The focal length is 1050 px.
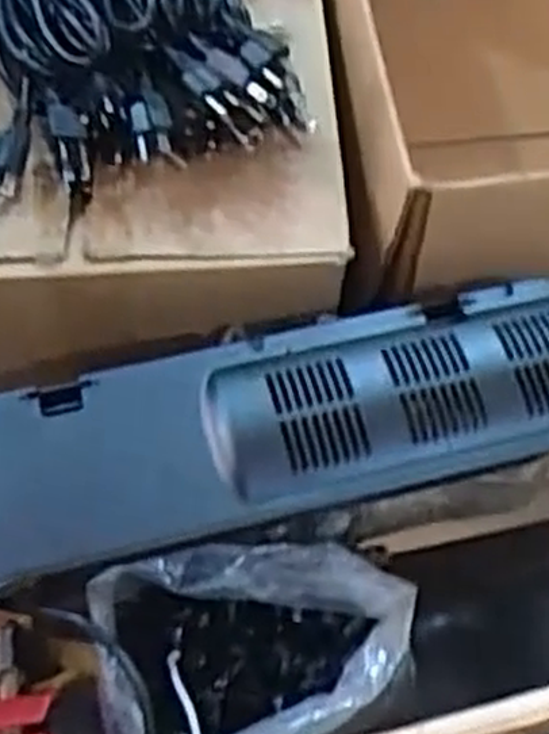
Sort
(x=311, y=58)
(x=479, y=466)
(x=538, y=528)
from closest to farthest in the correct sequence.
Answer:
(x=479, y=466)
(x=311, y=58)
(x=538, y=528)

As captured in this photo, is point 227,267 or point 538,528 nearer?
point 227,267

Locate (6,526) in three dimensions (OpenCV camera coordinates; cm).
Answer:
(-14.6, 8.5, 58.2)

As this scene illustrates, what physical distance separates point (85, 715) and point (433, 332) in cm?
38.6

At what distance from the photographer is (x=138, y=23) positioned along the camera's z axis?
697mm

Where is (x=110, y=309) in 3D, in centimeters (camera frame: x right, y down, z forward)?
(-10.7, -3.8, 68.3)

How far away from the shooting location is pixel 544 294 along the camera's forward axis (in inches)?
25.63

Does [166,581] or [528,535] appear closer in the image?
[166,581]

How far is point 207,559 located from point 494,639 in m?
0.362

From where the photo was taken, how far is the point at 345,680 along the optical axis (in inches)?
24.35

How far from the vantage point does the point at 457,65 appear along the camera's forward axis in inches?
41.02

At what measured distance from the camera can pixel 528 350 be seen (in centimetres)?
62.4

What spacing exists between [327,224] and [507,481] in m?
0.198

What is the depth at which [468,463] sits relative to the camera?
0.599 metres

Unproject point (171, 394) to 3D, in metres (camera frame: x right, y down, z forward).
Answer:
(-0.060, 0.016, 0.612)

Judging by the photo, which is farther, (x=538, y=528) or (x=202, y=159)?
(x=538, y=528)

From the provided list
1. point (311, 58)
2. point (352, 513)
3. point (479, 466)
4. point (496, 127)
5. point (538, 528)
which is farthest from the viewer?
point (496, 127)

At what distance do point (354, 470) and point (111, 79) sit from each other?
1.010 ft

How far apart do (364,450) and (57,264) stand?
0.736ft

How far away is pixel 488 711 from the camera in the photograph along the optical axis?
590 millimetres

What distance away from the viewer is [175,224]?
2.217 feet

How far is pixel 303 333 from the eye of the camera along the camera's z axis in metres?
0.630

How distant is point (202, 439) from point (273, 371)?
0.057 metres
